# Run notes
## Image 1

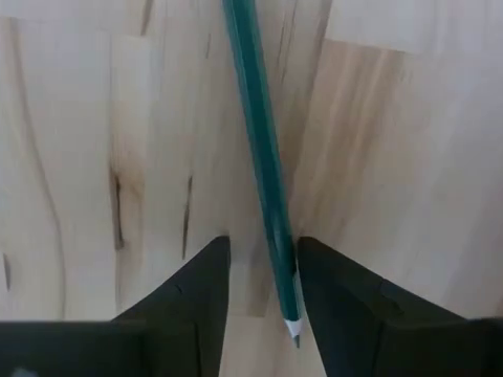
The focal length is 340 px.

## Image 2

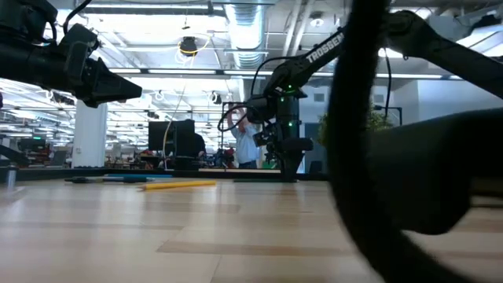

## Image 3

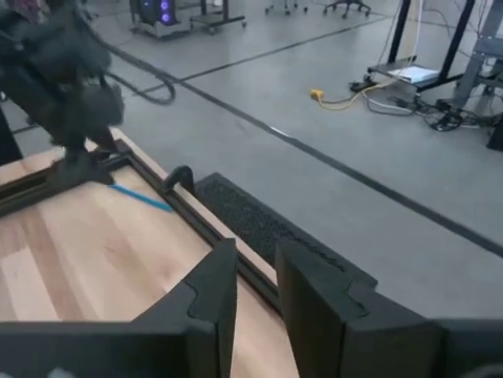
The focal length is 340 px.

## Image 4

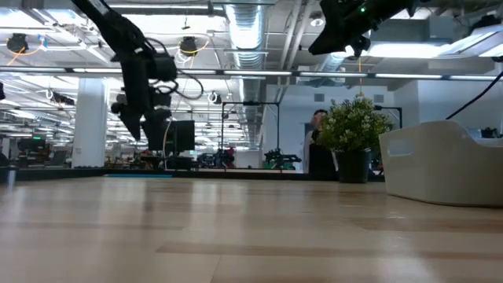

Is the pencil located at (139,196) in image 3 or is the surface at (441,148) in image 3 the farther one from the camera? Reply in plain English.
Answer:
Of the pencil located at (139,196) in image 3 and the surface at (441,148) in image 3, the one farther from the camera is the surface at (441,148) in image 3.
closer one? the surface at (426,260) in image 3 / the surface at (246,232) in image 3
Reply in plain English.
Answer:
Comparing how far the surface at (426,260) in image 3 and the surface at (246,232) in image 3 are from the camera, the nearer is the surface at (246,232) in image 3.
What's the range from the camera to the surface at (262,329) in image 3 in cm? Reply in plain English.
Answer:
The photo places the surface at (262,329) in image 3 at a depth of 42.2 centimetres.
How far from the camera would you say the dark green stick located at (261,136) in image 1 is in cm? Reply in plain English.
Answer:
From where the picture was taken, the dark green stick located at (261,136) in image 1 is about 8.8 centimetres away.
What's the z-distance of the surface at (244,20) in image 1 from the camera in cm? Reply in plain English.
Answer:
The distance between the lens and the surface at (244,20) in image 1 is 7.8 centimetres.
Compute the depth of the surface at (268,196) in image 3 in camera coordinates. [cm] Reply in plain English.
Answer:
The surface at (268,196) in image 3 appears at a camera distance of 198.0 centimetres.
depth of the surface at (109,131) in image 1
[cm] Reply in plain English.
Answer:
Relative to the camera, the surface at (109,131) in image 1 sits at a depth of 8.6 centimetres.
